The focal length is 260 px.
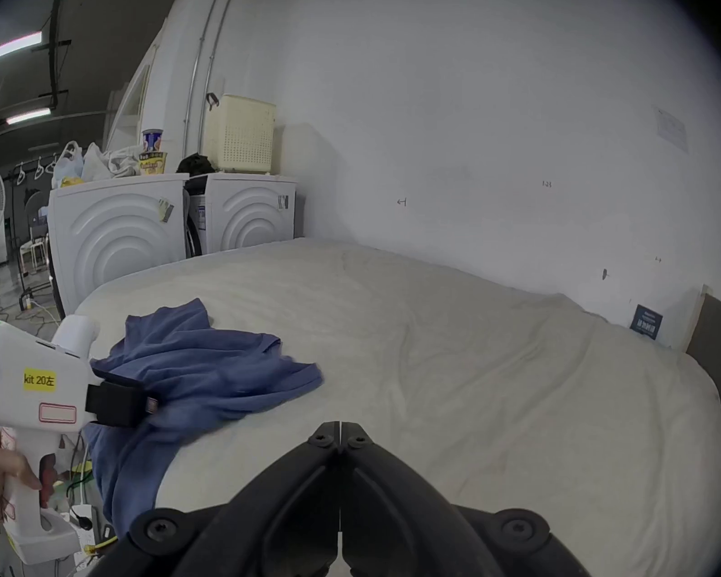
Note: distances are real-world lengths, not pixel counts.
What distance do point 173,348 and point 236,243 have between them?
37.04 inches

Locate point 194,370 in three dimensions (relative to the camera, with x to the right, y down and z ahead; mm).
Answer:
(-212, 103, 271)

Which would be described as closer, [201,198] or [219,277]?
[219,277]

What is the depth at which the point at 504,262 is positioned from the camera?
3.306ft

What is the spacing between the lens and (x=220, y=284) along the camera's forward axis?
58.6 cm

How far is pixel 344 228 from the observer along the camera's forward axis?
141.8 cm

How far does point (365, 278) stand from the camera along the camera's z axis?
2.409 feet

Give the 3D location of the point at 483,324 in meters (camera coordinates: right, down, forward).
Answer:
(0.275, 0.075, 0.531)

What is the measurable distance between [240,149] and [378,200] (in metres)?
0.831

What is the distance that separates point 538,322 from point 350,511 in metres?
0.696

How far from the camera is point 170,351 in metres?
0.289

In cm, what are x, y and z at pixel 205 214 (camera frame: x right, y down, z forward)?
(-65.4, -33.4, 94.5)

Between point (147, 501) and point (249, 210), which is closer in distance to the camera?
point (147, 501)

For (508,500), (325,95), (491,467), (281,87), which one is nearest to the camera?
(508,500)

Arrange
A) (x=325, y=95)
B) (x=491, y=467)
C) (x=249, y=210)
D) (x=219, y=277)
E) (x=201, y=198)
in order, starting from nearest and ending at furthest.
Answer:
(x=491, y=467) → (x=219, y=277) → (x=201, y=198) → (x=249, y=210) → (x=325, y=95)

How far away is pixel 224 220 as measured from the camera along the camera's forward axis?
1.032 meters

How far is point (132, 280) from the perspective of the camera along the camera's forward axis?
564mm

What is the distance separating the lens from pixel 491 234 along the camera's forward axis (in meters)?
1.015

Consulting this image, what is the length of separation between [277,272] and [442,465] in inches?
24.89

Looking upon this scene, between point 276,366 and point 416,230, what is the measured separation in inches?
41.07

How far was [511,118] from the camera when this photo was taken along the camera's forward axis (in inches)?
32.92

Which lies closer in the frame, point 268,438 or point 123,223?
point 268,438

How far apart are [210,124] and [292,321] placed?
4.639ft
